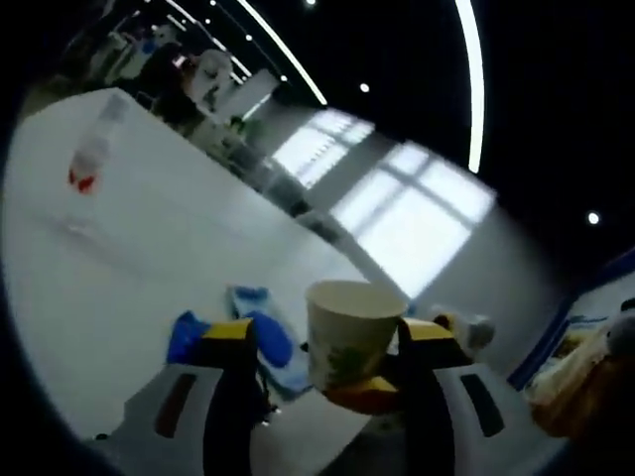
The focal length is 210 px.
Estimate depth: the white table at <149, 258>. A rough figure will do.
about 0.2 m
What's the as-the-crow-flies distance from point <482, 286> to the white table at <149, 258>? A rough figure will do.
about 2.6 m
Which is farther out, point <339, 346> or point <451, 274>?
point <451, 274>
